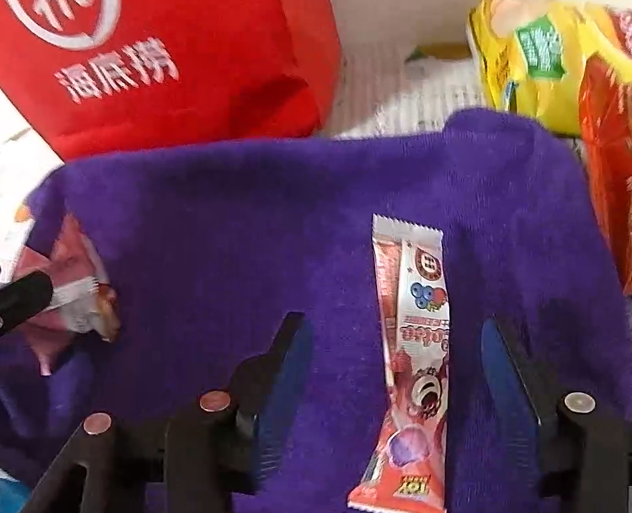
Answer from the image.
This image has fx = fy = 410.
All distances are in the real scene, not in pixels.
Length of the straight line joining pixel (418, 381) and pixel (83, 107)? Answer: 25.4 cm
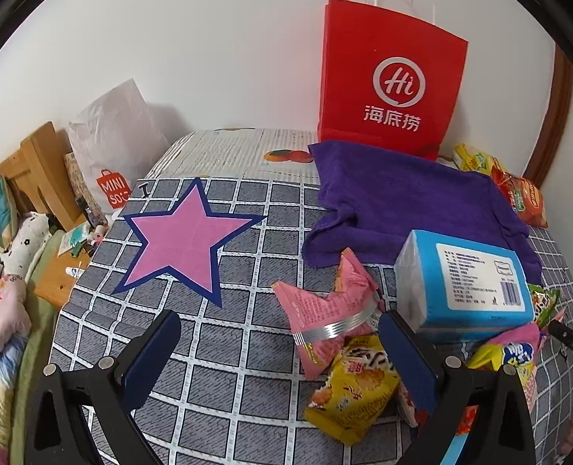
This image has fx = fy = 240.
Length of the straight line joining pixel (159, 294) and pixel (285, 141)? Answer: 34.8 cm
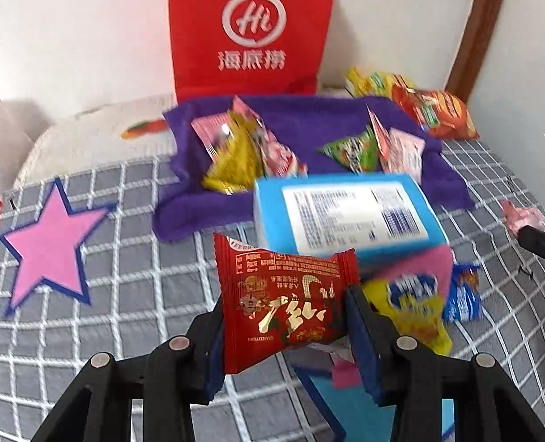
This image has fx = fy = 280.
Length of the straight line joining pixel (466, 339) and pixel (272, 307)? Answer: 22.0 cm
